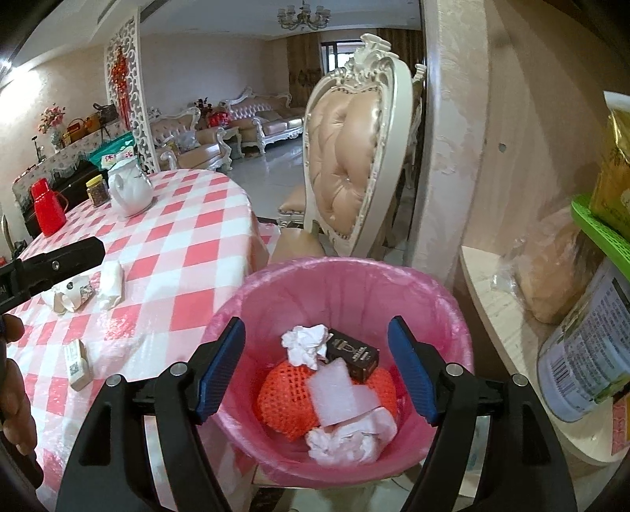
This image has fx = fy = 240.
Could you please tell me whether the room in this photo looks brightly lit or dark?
The room looks brightly lit.
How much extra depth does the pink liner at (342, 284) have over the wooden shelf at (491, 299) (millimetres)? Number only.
101
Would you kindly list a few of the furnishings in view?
A table, a tufted chair, sofas and a chandelier.
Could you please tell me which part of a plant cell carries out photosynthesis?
The chloroplast.
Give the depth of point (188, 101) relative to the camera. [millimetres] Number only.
2846
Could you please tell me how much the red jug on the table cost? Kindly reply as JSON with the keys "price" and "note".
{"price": null, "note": "I can't tell what the red jug cost from a photo."}
